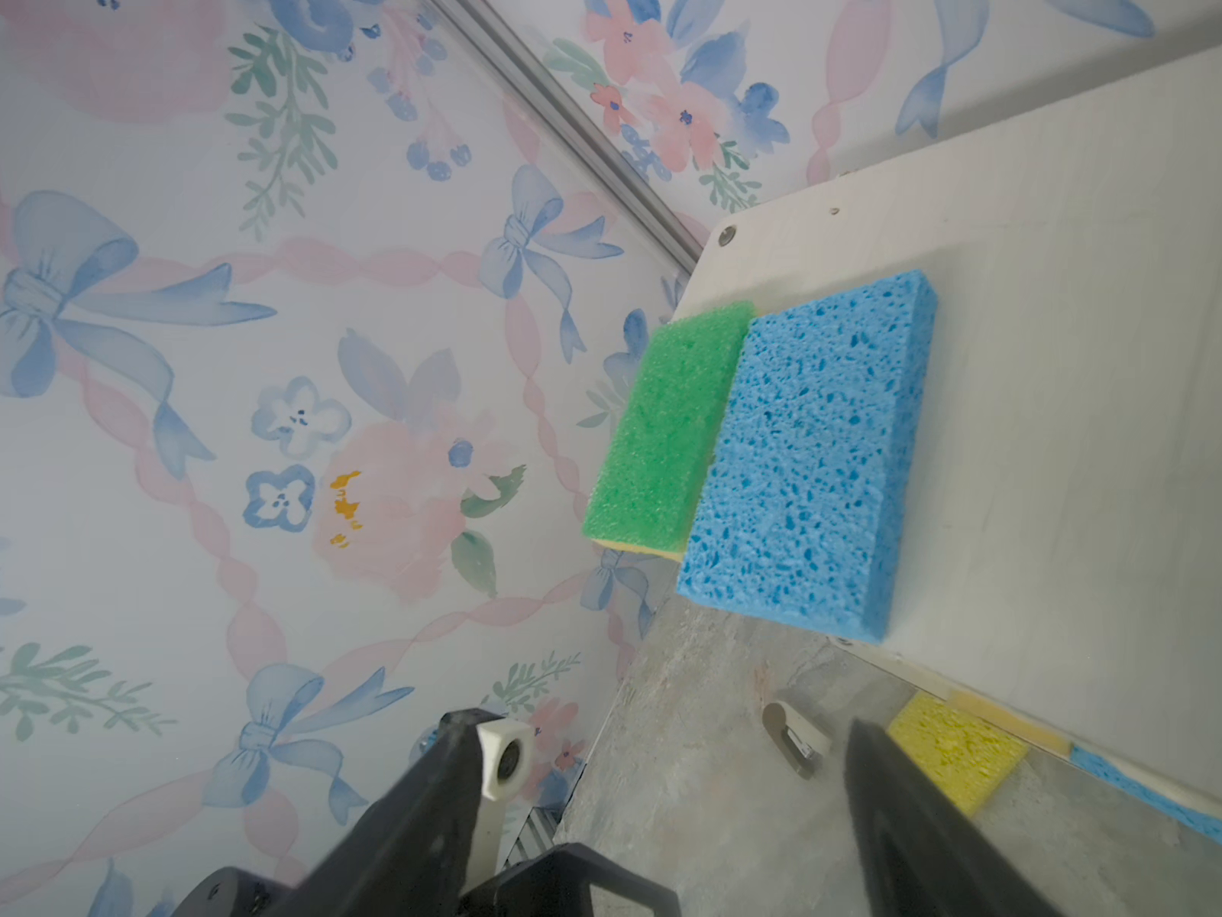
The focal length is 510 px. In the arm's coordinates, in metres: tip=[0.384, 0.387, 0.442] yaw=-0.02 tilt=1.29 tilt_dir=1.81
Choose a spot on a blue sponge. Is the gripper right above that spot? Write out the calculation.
Blue sponge: at (800, 513)
Where the gripper would land: (1092, 886)
Error right in the image ~ 0.011 m (as if seen from straight overhead; perspective puts the point's pixel left of the landing spot)
Error up in the image ~ 0.077 m
Image right, in the arm's axes = (cos(yaw), sin(yaw)) = (cos(-0.02), sin(-0.02)) = (1.000, -0.020)
Image up, in the arm's axes = (-sin(yaw), cos(yaw)) = (0.020, 1.000)
Move = error right * image right + error up * image up = 0.011 * (1.000, -0.020) + 0.077 * (0.020, 1.000) = (0.013, 0.077) m
Goal = tip + move = (0.384, 0.387) + (0.013, 0.077) = (0.397, 0.464) m
Distance to move = sqrt(0.013**2 + 0.077**2) = 0.078 m
Lined up (within 0.02 m)? 0.078 >= 0.02, so no
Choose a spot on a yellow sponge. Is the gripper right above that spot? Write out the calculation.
Yellow sponge: at (963, 753)
Where the gripper would land: (1092, 886)
Error right in the image ~ -0.046 m
Error up in the image ~ 0.077 m
Image right, in the arm's axes = (cos(yaw), sin(yaw)) = (cos(-0.02), sin(-0.02)) = (1.000, -0.020)
Image up, in the arm's axes = (-sin(yaw), cos(yaw)) = (0.020, 1.000)
Move = error right * image right + error up * image up = -0.046 * (1.000, -0.020) + 0.077 * (0.020, 1.000) = (-0.044, 0.078) m
Goal = tip + move = (0.384, 0.387) + (-0.044, 0.078) = (0.340, 0.465) m
Distance to move = sqrt((-0.044)**2 + 0.078**2) = 0.090 m
Lined up (within 0.02 m)? 0.090 >= 0.02, so no
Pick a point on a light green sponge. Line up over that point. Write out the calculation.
Light green sponge: at (652, 475)
Where the gripper would land: (1092, 886)
Error right in the image ~ -0.052 m
Error up in the image ~ 0.125 m
Image right, in the arm's axes = (cos(yaw), sin(yaw)) = (cos(-0.02), sin(-0.02)) = (1.000, -0.020)
Image up, in the arm's axes = (-sin(yaw), cos(yaw)) = (0.020, 1.000)
Move = error right * image right + error up * image up = -0.052 * (1.000, -0.020) + 0.125 * (0.020, 1.000) = (-0.049, 0.126) m
Goal = tip + move = (0.384, 0.387) + (-0.049, 0.126) = (0.335, 0.513) m
Distance to move = sqrt((-0.049)**2 + 0.126**2) = 0.135 m
Lined up already (within 0.02 m)? 0.135 >= 0.02, so no
